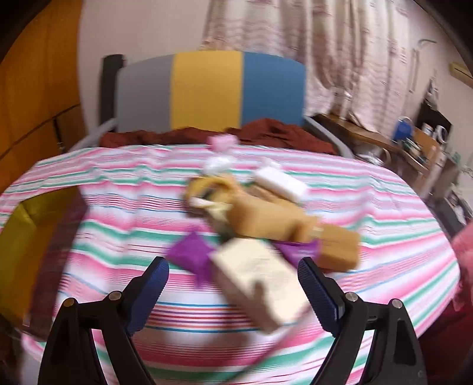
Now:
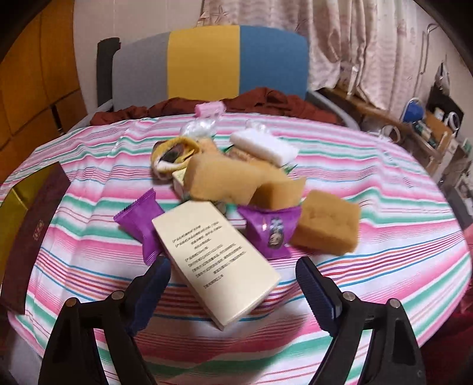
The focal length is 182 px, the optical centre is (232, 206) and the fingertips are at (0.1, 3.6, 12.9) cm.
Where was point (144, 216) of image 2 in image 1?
[196, 250]
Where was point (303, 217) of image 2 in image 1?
[320, 246]
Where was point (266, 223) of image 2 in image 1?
[298, 253]
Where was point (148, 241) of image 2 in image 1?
[202, 272]
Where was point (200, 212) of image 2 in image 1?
[252, 248]
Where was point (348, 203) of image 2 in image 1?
[350, 231]
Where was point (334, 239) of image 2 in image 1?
[341, 260]
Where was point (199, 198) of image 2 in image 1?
[244, 236]
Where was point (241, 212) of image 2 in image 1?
[276, 245]
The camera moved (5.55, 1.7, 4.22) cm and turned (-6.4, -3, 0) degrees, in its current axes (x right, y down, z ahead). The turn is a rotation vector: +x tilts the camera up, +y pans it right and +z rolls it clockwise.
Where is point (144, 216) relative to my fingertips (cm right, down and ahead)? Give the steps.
Same point in image 1: (196, 250)
Lens distortion: too large to triangulate
Estimated depth ≈ 16.4 cm
Right of the camera ≈ -8.6 cm
Down from the camera ≈ 0.9 cm
Offset = (right, down, depth) - fingertips = (-8.6, 0.9, 16.4) - (0.1, 3.6, 12.9) = (-8.7, -2.7, 3.5) cm
Would closing now pinch that exact spot? no
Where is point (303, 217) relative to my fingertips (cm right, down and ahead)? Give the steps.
Same point in image 1: (320, 246)
Lens distortion: too large to triangulate
Estimated depth ≈ 16.7 cm
Right of the camera ≈ 6.9 cm
Down from the camera ≈ 1.1 cm
Offset = (right, down, depth) - fingertips = (6.9, 1.1, 16.7) - (0.1, 3.6, 12.9) = (6.8, -2.5, 3.8) cm
Would closing now pinch that exact spot? no
